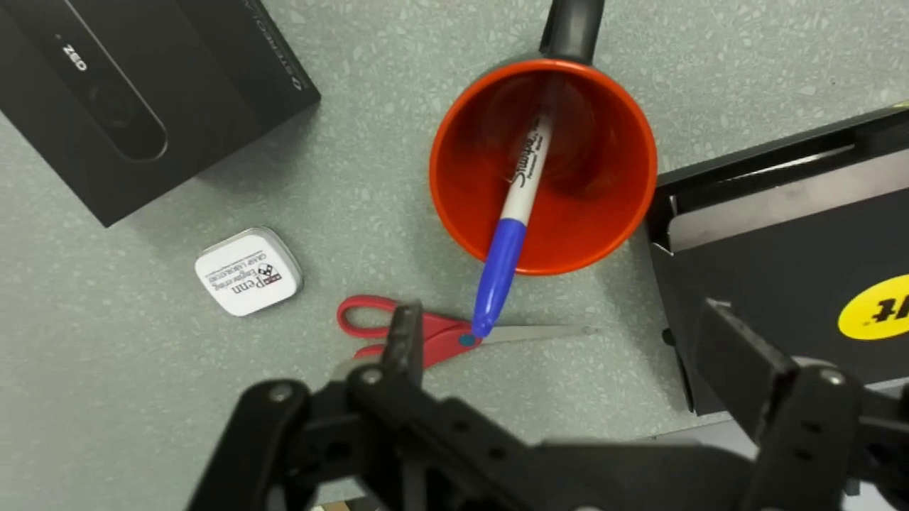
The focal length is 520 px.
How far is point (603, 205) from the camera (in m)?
0.238
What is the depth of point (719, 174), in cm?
26.9
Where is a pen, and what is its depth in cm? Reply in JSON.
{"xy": [503, 256], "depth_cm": 21.3}
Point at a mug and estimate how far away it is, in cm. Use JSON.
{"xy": [598, 182], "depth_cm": 25.4}
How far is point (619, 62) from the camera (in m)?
0.265
